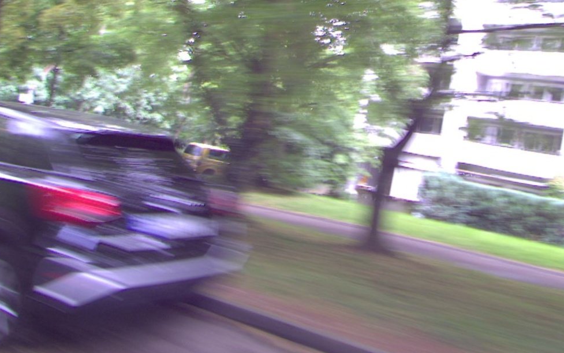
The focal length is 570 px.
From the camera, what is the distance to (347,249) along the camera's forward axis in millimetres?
9021

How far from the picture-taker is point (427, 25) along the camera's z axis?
7217 mm

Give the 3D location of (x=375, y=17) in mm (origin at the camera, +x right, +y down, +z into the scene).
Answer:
(1310, -2134, 7746)

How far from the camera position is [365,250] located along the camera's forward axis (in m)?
8.98

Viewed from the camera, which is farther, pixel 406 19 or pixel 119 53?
pixel 119 53

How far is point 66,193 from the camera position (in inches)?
140

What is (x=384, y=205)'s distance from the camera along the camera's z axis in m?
8.98

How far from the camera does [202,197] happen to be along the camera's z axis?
4273 mm

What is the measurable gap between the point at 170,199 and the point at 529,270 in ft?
29.4

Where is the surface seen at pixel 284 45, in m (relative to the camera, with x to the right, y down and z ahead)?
(0.05, -1.42, 6.40)

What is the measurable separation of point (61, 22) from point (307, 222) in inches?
558

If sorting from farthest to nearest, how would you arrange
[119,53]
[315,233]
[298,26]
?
[119,53], [315,233], [298,26]

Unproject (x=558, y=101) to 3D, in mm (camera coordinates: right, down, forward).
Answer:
(17535, -4576, 34096)

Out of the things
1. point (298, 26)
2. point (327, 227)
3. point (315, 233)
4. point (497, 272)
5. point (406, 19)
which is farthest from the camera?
point (327, 227)

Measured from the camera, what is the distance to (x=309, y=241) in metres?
9.53

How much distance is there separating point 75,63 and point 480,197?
17380 millimetres

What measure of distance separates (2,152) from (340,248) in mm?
5739

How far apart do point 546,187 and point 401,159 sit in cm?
2128

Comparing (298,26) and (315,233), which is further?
(315,233)

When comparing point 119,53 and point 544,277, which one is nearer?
point 544,277

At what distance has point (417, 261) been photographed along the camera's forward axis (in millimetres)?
9507

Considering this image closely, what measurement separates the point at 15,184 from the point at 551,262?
11.2m

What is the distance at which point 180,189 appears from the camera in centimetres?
425
